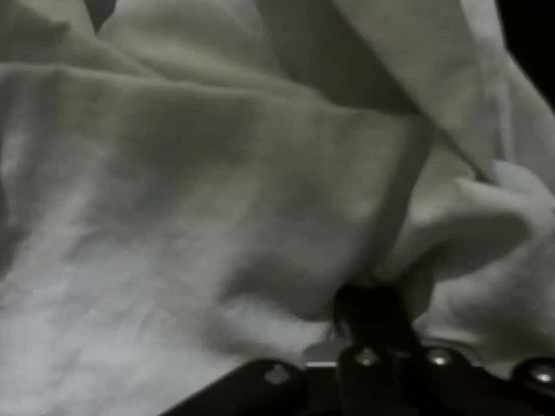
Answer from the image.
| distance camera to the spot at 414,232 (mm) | 144 |
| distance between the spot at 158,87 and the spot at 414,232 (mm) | 65 |
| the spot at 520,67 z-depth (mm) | 157 |
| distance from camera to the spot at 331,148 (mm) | 146 |
